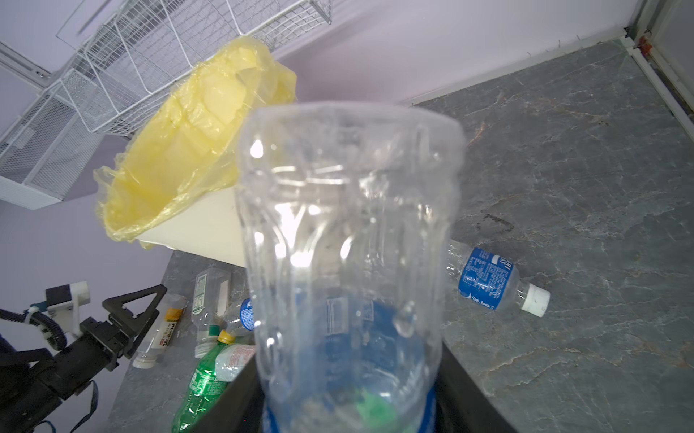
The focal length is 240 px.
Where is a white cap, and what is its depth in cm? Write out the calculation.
Pixel: (536, 302)
Opposite edges: (531, 313), (540, 288)
Apparent size = sqrt((540 - 531)^2 + (313 - 288)^2) = 27 px
Real size ≈ 2.9 cm
Depth = focal length * real size / apparent size = 240 * 2.9 / 27 = 25.8 cm
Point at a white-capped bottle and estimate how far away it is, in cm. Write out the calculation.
Pixel: (485, 277)
Opposite edges: (486, 307), (504, 258)
Apparent size = sqrt((504 - 486)^2 + (307 - 258)^2) = 52 px
Real size ≈ 6.1 cm
Depth = focal length * real size / apparent size = 240 * 6.1 / 52 = 28.2 cm
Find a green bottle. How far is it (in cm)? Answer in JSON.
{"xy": [206, 390], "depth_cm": 42.8}
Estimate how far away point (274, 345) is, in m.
0.070
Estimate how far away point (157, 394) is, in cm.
54.1
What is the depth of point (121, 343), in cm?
36.8
